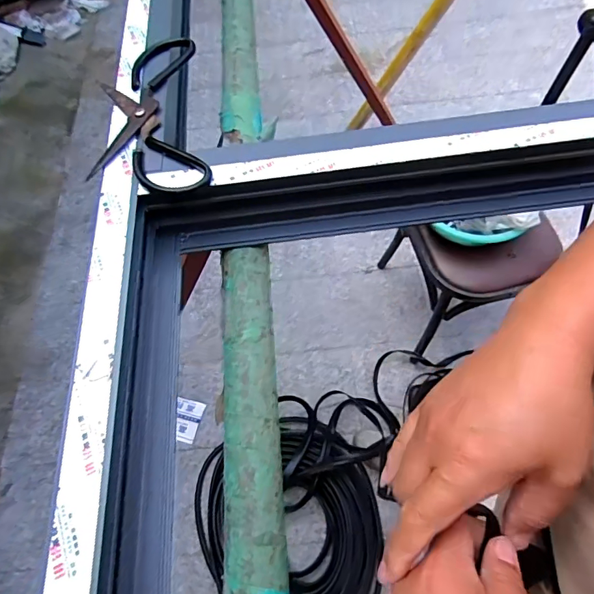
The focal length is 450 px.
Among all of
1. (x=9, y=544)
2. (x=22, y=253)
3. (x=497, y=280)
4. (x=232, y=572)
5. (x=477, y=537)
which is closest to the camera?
(x=477, y=537)

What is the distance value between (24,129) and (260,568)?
249.8 centimetres

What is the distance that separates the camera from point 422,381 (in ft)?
4.893

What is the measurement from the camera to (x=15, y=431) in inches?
60.18

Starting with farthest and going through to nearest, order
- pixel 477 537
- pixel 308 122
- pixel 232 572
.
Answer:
1. pixel 308 122
2. pixel 232 572
3. pixel 477 537

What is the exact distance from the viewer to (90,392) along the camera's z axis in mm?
344

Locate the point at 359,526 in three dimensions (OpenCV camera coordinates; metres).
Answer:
(0.173, 0.630, 1.234)

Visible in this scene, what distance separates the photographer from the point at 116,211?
0.426 metres

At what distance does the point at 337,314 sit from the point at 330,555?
775 mm

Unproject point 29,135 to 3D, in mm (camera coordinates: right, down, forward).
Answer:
(-1308, -789, 2186)

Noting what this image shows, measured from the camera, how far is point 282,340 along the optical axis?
163.2 cm

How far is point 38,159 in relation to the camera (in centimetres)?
222.6

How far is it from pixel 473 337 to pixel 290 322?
2.145ft

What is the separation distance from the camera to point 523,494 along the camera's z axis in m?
0.281

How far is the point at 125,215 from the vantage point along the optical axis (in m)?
0.423

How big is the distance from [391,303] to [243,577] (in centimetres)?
136.3

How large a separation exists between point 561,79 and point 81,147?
7.173 ft

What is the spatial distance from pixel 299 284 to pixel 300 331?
20.7 centimetres

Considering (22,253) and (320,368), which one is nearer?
(320,368)

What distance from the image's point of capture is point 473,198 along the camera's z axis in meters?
0.482

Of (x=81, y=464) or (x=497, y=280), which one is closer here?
(x=81, y=464)

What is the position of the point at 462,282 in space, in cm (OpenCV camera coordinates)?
(43.3, -3.7, 117.1)
